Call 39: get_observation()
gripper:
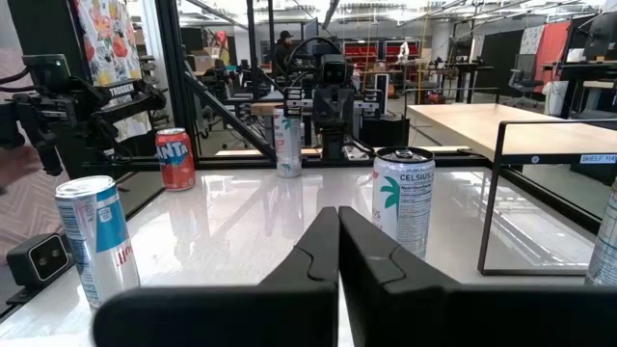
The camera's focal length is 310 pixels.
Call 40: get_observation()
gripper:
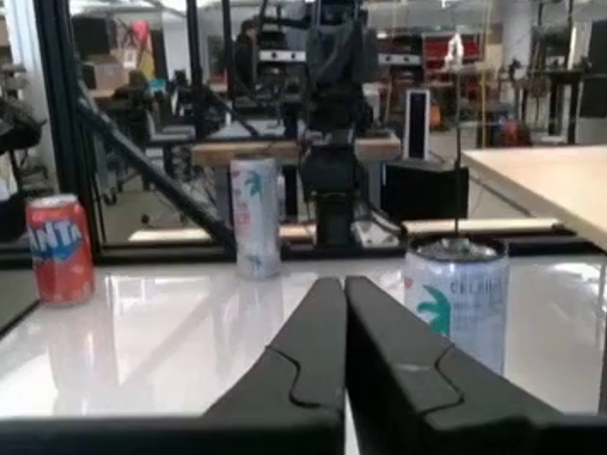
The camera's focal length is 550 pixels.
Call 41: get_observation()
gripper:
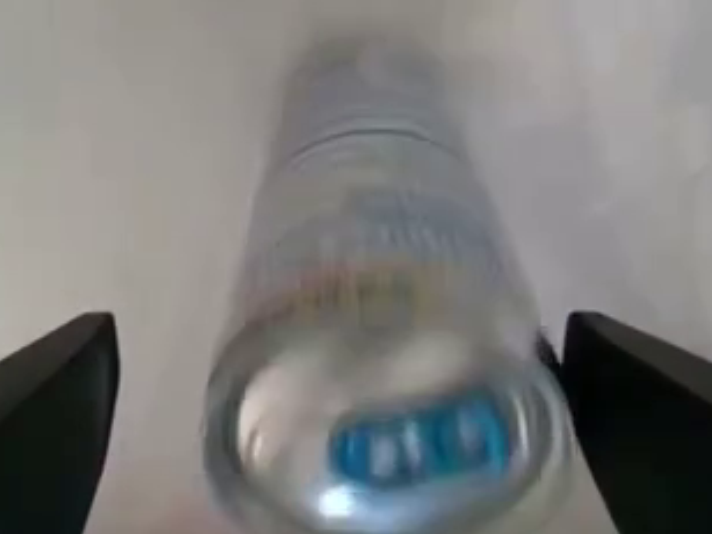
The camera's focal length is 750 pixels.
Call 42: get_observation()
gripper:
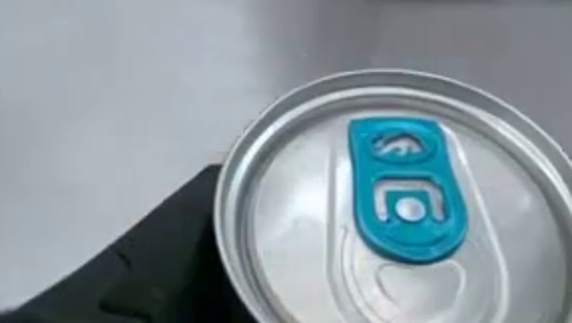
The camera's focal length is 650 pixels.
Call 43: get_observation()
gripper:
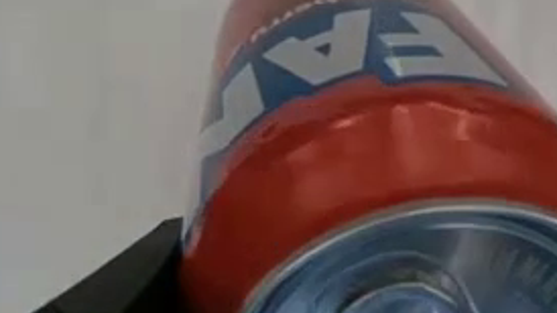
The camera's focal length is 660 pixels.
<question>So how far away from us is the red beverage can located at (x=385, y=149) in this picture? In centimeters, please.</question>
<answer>About 7.0cm.</answer>
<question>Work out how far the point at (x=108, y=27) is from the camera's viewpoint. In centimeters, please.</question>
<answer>About 24.8cm.</answer>
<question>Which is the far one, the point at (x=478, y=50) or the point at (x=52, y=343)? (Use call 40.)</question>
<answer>The point at (x=478, y=50).</answer>
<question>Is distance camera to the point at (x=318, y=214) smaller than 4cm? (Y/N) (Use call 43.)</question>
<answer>N.</answer>
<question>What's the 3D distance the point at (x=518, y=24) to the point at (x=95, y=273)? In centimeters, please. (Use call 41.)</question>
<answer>About 14.6cm.</answer>
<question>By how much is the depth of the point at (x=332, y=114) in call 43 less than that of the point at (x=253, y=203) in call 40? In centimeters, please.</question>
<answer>59.8cm.</answer>
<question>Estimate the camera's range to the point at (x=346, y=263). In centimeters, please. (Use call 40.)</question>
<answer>About 74.6cm.</answer>
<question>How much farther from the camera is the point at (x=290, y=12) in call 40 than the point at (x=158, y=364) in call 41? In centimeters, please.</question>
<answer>31.3cm.</answer>
